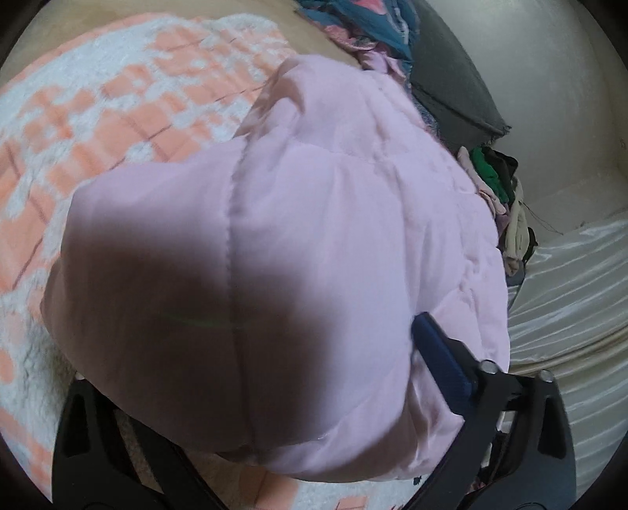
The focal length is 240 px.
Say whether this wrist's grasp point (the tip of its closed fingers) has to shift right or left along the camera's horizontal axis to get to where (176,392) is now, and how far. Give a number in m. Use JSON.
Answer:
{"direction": "left", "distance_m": 0.045}

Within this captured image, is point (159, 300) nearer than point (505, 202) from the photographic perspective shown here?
Yes

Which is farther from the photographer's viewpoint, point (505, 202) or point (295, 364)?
point (505, 202)

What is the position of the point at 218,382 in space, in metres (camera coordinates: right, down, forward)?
(-0.029, 0.041, 0.062)

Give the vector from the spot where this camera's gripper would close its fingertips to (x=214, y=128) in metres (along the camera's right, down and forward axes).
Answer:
(-0.069, -0.119, 0.012)

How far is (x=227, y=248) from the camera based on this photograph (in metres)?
0.065

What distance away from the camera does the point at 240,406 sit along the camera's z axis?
0.203 ft

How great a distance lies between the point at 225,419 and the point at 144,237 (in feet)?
0.210

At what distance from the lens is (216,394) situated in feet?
0.203

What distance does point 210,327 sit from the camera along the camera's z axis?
6.5 centimetres

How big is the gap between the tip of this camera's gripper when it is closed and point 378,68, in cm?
81.0

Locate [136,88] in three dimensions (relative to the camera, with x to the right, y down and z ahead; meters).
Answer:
(-0.119, -0.109, 0.101)

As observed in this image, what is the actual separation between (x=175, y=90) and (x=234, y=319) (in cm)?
16.5

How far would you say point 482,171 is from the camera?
4.115 feet

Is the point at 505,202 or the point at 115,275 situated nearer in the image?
the point at 115,275

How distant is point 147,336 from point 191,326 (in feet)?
0.058

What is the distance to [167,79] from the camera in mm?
120

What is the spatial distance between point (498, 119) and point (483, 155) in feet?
1.254

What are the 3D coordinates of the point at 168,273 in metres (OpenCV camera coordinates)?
(-0.043, 0.007, 0.062)

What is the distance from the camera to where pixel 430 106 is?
1.300m

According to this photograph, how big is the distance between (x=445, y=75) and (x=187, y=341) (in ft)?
6.110

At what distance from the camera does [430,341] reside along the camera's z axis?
0.271 feet

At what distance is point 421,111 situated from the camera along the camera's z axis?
1260 millimetres

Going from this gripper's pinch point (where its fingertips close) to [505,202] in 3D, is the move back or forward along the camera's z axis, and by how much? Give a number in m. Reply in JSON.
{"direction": "forward", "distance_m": 1.128}

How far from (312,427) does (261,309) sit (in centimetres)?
4.2
